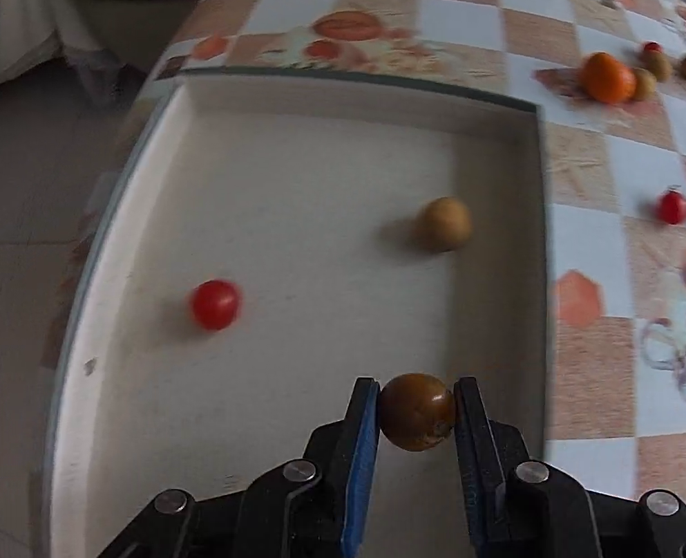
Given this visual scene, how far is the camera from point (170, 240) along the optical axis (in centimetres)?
21.5

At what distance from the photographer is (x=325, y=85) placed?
21.6 cm

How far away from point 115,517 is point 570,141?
0.33 meters

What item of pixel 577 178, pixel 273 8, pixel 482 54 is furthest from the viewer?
pixel 273 8

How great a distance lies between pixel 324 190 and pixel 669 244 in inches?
7.99

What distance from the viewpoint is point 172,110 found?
0.725 ft

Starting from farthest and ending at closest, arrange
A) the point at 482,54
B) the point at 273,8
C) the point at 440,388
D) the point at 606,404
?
1. the point at 273,8
2. the point at 482,54
3. the point at 606,404
4. the point at 440,388

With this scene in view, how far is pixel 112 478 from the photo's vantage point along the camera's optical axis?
6.78 inches

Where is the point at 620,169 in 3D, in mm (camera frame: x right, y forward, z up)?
(169, 217, 70)

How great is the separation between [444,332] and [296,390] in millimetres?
71

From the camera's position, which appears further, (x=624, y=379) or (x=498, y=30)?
(x=498, y=30)

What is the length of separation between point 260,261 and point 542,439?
0.488 feet

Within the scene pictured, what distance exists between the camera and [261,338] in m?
0.19

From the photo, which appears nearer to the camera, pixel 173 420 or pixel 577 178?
pixel 173 420

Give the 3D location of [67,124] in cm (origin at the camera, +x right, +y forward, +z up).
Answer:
(-85.7, 103.5, 45.4)

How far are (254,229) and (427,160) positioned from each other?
0.10 metres

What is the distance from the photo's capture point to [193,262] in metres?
0.21

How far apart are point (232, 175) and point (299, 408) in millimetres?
129

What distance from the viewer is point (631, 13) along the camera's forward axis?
0.28m

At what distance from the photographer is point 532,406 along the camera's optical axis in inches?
6.06

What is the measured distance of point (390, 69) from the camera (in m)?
0.25

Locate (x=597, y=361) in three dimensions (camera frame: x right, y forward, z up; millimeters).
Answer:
(123, 180, -41)
